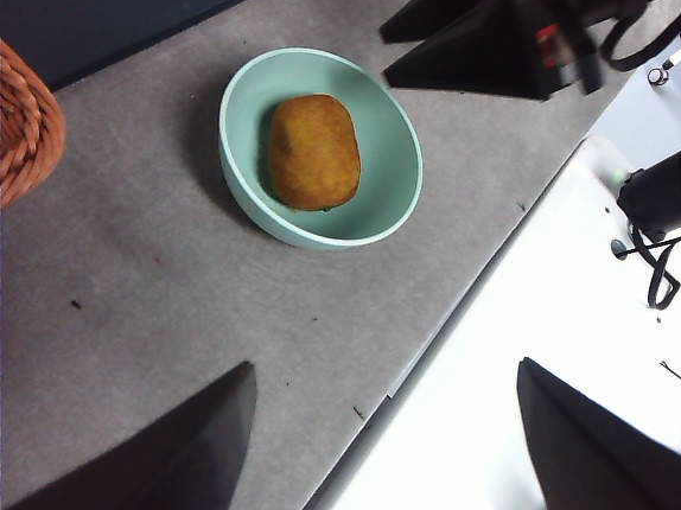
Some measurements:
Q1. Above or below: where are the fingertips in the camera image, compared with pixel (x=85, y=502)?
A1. above

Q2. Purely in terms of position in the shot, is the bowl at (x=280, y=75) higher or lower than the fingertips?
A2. higher

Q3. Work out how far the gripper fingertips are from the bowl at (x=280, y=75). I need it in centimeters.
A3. 24.2

